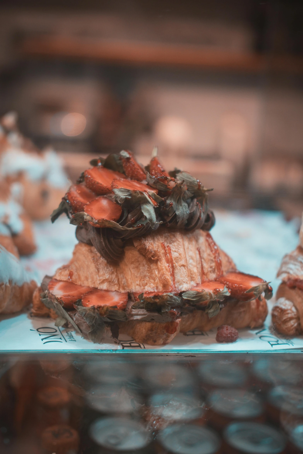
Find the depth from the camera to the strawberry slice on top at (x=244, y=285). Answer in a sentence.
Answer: The estimated depth of the strawberry slice on top at (x=244, y=285) from the camera is 0.363 m.
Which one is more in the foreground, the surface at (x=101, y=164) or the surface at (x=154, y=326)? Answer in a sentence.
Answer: Between the surface at (x=101, y=164) and the surface at (x=154, y=326), the one closer to the camera is the surface at (x=154, y=326).
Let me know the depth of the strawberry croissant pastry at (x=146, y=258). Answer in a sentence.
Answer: The scene depth at the strawberry croissant pastry at (x=146, y=258) is 0.353 m.
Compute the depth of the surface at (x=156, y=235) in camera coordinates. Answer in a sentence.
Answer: The surface at (x=156, y=235) sits 0.358 m from the camera.
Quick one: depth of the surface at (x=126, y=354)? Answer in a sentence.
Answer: The surface at (x=126, y=354) is at a depth of 0.334 m.
